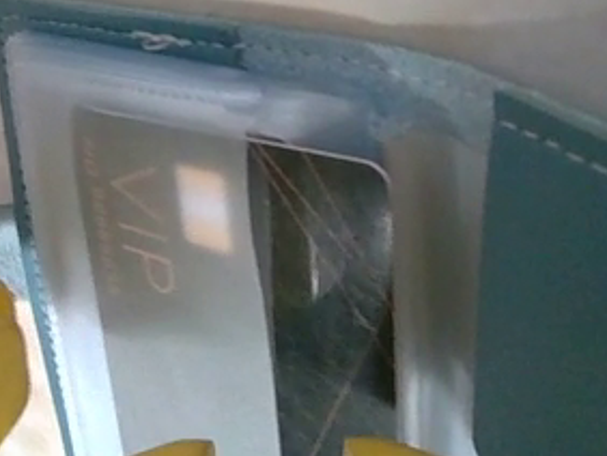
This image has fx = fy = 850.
Input: How far does the spot at 321,241 lie from the point of view of this shot?
Output: About 10.1 cm
Input: I'd like to know the distance between the spot at 136,265 and the spot at 306,192.
Output: About 3.9 cm
Input: What's the distance from my viewpoint to the spot at 216,267?
Output: About 11.4 cm
Input: I want to know how far the spot at 422,233 is from the camera.
Output: About 9.9 cm
Input: Could you tell me how far apart the spot at 422,233 and the spot at 321,241 really are?
Output: About 1.2 cm
